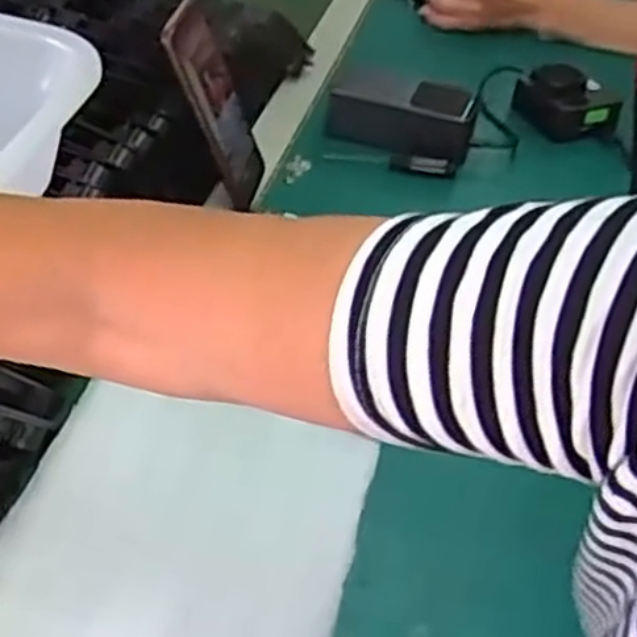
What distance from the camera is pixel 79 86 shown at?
0.56 meters

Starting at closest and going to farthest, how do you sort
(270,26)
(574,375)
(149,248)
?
(574,375) → (149,248) → (270,26)

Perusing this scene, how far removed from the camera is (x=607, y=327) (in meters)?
0.24

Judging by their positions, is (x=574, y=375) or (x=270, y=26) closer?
(x=574, y=375)

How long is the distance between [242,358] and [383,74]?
2.003ft

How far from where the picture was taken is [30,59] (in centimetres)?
59.6

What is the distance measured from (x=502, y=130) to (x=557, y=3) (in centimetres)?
23.8

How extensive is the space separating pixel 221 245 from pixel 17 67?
14.23 inches

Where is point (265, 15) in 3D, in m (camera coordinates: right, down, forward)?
(-0.052, -0.291, 0.880)

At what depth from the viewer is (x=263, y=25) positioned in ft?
2.89

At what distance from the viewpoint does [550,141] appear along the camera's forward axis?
2.919 ft

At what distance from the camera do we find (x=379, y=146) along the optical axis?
33.72 inches

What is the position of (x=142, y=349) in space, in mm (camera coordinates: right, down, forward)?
(-63, 11, 327)

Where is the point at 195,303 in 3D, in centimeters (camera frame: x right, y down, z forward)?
(-4.1, -0.5, 30.6)

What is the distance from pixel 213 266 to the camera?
307 millimetres

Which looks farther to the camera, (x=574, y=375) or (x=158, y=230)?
(x=158, y=230)

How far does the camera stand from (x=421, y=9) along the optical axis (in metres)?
1.11

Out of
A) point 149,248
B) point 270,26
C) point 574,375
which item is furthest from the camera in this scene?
point 270,26

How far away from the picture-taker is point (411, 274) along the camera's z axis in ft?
0.89

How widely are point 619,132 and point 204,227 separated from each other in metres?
0.68

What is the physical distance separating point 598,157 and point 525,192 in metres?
0.08

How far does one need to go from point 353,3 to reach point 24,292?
1139 mm

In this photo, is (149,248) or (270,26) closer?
(149,248)
